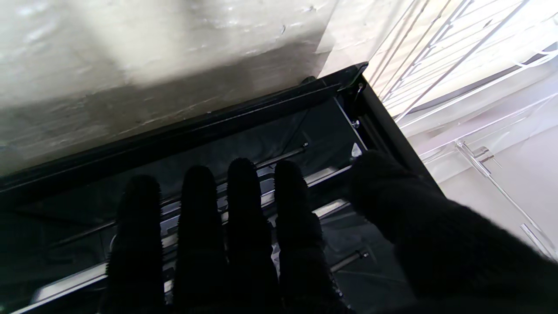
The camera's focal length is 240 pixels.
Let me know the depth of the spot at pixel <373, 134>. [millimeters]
Estimated at 161mm.
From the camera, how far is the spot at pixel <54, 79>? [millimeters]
107mm from the camera.
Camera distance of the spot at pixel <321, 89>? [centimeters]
About 16cm.
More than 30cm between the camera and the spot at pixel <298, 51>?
no
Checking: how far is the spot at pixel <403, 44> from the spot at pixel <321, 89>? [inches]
5in or so.
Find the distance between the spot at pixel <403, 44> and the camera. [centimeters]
Its depth is about 22cm.
